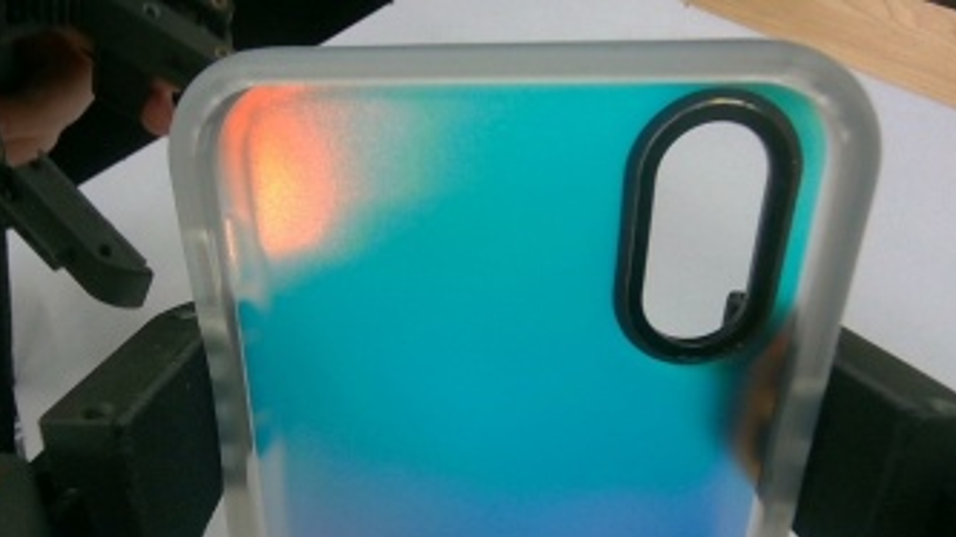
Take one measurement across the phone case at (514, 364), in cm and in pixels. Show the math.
True size ≈ 7.7 cm
Opposite edges: (211, 364), (831, 364)
Size in pixels = 831 - 211 = 620 px
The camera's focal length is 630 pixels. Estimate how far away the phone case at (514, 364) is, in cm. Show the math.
Depth = focal length · true size / size in pixels = 630 · 7.7 / 620 = 7.8 cm
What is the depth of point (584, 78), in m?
0.067
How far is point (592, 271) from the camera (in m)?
0.075
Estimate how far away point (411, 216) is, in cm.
7.4
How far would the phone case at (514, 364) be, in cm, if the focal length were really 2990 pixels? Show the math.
Depth = focal length · true size / size in pixels = 2990 · 7.7 / 620 = 37.1 cm
